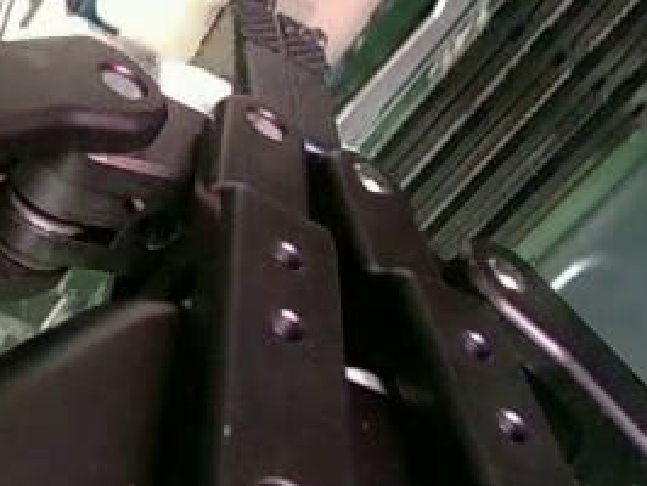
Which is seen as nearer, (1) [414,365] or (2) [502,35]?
(1) [414,365]

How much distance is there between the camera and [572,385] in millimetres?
112

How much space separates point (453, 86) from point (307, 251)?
0.327 feet

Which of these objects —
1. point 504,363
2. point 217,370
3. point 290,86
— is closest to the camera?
point 217,370

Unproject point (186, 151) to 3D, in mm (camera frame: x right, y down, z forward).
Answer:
(-17, -11, 117)

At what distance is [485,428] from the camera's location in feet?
0.28

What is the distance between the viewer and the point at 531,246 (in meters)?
0.21

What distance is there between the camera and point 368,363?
10.3cm

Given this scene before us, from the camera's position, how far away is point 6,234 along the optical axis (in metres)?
0.10

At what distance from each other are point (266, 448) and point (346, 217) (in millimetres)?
49

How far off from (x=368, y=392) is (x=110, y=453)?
0.03 metres

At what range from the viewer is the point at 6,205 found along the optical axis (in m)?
0.10

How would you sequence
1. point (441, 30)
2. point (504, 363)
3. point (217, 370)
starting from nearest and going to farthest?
point (217, 370)
point (504, 363)
point (441, 30)

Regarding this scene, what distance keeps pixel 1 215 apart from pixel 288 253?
34 mm

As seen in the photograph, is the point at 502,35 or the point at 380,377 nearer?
the point at 380,377

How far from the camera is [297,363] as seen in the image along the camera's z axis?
0.08 metres

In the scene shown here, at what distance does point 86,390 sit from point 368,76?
0.12 metres

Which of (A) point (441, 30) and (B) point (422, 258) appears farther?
(A) point (441, 30)

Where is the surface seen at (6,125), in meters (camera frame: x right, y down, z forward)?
(-0.031, -0.011, 0.092)

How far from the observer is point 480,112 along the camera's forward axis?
7.58 inches

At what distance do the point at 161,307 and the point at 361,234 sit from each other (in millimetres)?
31

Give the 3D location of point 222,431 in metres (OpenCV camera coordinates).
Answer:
(-0.007, 0.013, 0.069)

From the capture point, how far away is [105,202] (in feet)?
0.36
